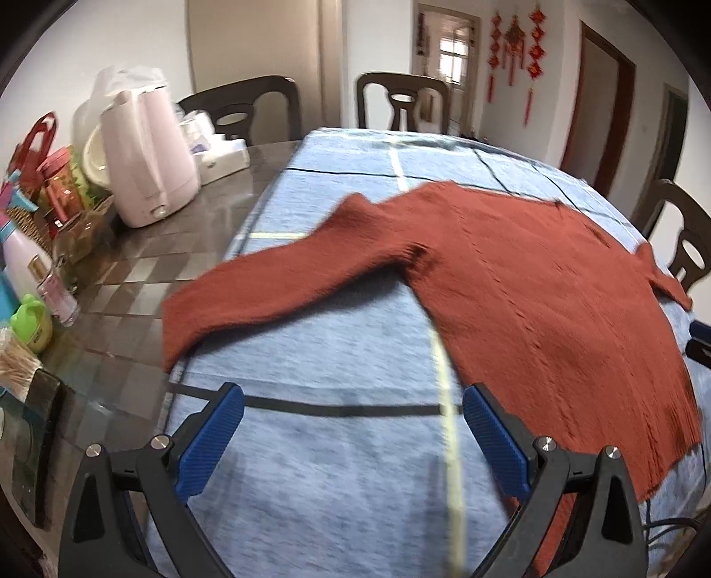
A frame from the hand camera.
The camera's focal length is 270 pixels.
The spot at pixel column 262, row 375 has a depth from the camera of 15cm.
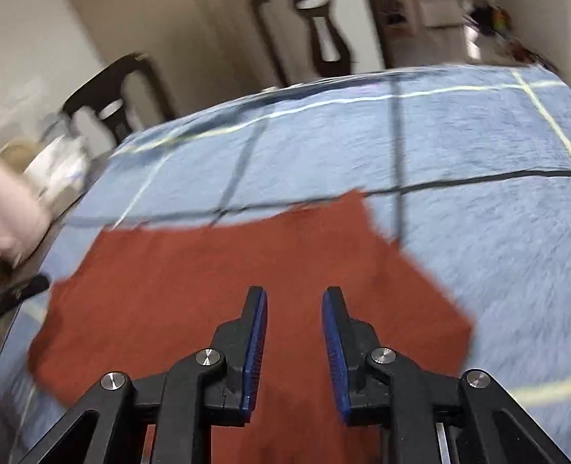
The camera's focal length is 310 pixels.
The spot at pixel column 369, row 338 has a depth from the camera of 9cm.
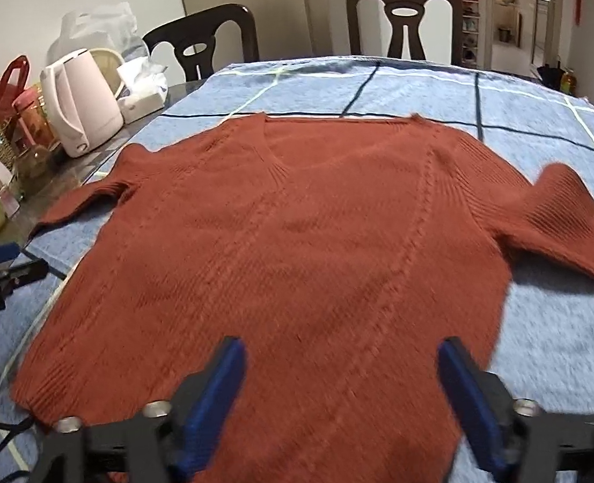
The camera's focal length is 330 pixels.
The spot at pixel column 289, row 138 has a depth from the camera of 35cm.
